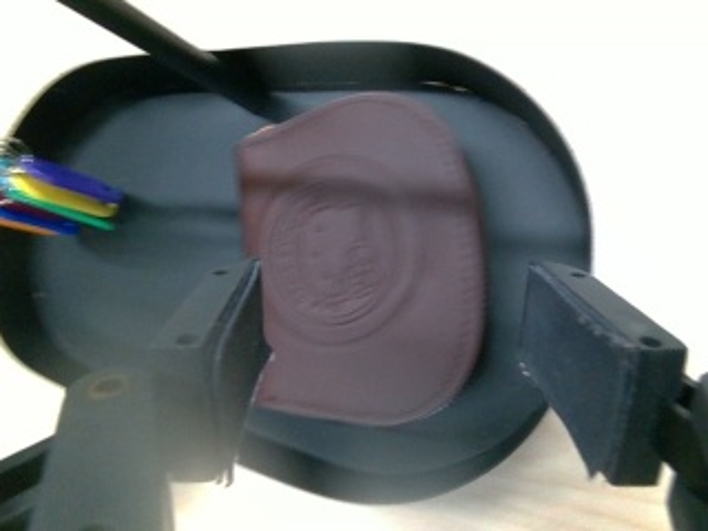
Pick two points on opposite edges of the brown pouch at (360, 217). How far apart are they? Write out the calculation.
Physical size ≈ 11.6 cm
Edges: (350, 97), (378, 423)
Apparent size = √((378 − 350)² + (423 − 97)²) = 327 px
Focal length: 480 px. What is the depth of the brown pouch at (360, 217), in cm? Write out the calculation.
Depth = focal length × physical size / apparent size = 480 × 11.6 / 327 = 17.0 cm
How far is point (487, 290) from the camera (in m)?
0.163
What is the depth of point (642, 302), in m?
0.147
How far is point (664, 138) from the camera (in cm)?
14.9
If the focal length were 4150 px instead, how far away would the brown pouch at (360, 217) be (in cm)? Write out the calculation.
Depth = focal length × physical size / apparent size = 4150 × 11.6 / 327 = 147.2 cm
